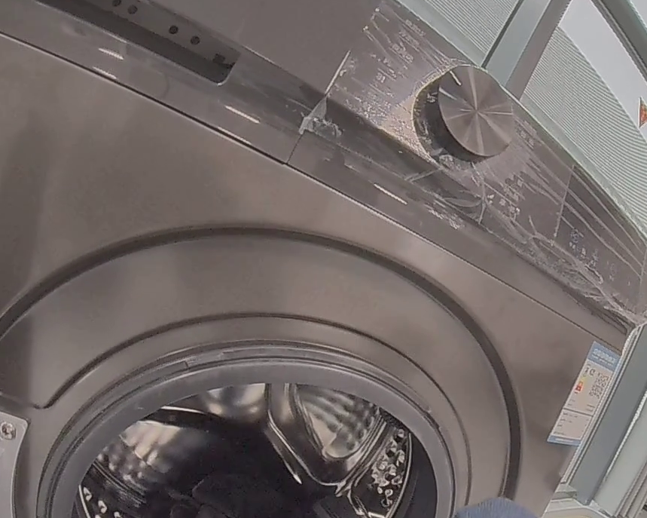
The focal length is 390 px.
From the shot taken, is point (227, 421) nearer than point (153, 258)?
No

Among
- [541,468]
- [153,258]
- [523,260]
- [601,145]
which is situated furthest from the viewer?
[601,145]

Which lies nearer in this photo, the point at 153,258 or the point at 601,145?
the point at 153,258

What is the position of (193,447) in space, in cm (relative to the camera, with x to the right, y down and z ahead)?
(-19.2, 24.6, 51.4)

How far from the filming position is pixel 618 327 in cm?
30.0

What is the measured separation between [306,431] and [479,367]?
37.3 centimetres

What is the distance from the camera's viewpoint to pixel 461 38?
1055mm

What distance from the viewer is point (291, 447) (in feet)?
1.808

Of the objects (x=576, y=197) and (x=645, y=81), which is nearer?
(x=576, y=197)

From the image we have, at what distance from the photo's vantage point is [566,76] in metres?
1.094

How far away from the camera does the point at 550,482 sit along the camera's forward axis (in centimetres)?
31.3

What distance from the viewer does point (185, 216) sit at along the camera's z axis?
8.10 inches

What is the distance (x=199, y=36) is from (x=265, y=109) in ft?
0.160

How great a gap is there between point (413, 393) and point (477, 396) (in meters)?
0.059

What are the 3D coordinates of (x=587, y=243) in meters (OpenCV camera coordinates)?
(0.209, -0.018, 0.268)

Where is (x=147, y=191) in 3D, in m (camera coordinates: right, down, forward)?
(-0.088, -0.034, 0.199)

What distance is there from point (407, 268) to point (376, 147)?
2.92 inches

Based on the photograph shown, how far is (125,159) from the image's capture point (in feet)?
0.636

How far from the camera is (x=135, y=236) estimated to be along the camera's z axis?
0.663 feet

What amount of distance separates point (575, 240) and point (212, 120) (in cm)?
26.1

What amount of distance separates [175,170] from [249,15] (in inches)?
3.25

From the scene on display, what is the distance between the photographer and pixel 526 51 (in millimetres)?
941

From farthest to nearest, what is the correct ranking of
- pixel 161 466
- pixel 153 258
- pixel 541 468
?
pixel 161 466 → pixel 541 468 → pixel 153 258
